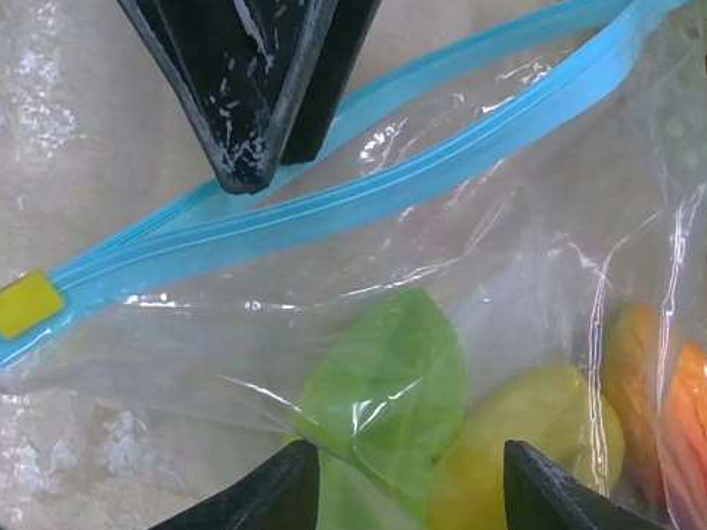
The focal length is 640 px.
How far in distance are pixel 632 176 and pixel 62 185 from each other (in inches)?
8.96

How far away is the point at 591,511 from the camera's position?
90 millimetres

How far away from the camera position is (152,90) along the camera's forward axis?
0.822 feet

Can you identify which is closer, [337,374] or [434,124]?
[337,374]

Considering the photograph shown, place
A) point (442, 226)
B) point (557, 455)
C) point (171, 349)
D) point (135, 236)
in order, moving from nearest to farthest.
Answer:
point (135, 236) < point (557, 455) < point (171, 349) < point (442, 226)

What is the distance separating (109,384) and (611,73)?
0.20 meters

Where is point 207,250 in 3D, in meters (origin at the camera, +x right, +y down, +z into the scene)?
(-0.036, -0.004, 0.167)

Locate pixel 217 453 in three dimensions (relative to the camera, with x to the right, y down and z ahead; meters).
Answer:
(-0.049, 0.070, 0.239)

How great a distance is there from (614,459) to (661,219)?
4.34 inches

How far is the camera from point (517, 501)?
4.54 inches

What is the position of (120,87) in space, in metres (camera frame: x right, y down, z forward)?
(-0.085, -0.065, 0.249)

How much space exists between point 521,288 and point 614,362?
5.0 centimetres

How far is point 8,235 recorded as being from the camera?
238 mm

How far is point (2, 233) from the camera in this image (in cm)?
23.7

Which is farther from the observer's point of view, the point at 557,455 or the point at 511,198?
the point at 511,198

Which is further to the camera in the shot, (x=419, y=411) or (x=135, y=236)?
(x=419, y=411)

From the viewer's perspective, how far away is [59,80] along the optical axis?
0.25m

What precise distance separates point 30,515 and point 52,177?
118 mm

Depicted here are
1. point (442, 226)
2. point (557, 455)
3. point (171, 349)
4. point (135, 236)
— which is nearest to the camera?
point (135, 236)

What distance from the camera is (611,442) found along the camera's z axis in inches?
8.61

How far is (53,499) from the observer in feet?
0.75

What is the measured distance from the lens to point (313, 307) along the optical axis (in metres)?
0.25

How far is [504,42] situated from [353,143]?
7.1 centimetres
